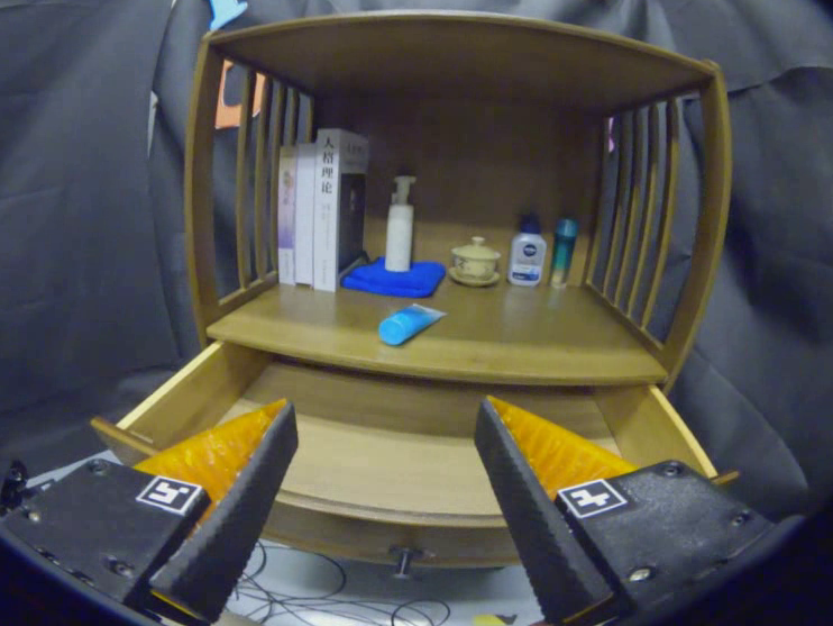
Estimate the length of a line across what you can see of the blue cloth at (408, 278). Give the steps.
Real size ≈ 14.2 cm
Endpoints: (349, 275), (441, 281)
Size in pixels = √((441 − 349)² + (281 − 275)²) = 92 px
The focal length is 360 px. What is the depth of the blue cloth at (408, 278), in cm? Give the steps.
Distance from the camera = focal length × real size ÷ size in pixels = 360 × 14.2 ÷ 92 = 55.6 cm
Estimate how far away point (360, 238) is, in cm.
64.6
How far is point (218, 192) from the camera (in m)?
0.965
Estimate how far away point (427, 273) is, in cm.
58.8
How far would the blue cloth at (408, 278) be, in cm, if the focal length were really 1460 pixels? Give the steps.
Distance from the camera = focal length × real size ÷ size in pixels = 1460 × 14.2 ÷ 92 = 225.3 cm
